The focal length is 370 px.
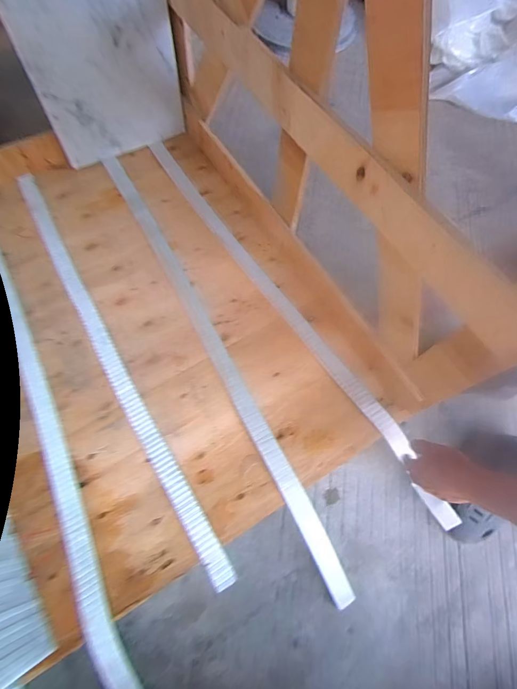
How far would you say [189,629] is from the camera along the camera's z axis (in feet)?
2.196

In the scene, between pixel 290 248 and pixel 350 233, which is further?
pixel 350 233

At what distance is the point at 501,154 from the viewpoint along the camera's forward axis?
122.3 cm

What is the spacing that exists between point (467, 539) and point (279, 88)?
0.905 metres

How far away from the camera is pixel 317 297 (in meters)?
0.810

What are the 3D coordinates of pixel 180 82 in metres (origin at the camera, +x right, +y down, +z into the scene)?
(-0.194, -0.658, 0.920)

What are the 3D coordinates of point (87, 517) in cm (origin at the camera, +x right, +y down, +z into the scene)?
(-29.6, 30.0, 63.4)

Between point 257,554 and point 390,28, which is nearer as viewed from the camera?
point 390,28

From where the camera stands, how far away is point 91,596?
593 mm

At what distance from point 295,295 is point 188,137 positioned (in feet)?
1.859

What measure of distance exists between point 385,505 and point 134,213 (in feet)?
2.898

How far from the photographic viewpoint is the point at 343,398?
737 mm

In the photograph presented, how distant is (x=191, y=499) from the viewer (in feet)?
2.123

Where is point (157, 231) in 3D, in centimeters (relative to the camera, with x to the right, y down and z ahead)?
(-24.0, -26.9, 87.3)

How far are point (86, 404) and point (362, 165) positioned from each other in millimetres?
632

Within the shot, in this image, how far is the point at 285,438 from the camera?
69.4cm

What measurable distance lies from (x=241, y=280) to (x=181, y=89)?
53.9 centimetres

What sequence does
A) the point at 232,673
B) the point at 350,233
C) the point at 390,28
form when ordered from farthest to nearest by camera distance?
the point at 350,233, the point at 232,673, the point at 390,28

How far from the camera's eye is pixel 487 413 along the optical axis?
2.918 feet

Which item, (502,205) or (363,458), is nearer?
(363,458)

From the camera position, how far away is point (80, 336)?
76.6 cm

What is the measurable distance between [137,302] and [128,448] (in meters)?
0.308

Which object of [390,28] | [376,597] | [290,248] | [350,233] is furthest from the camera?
[350,233]
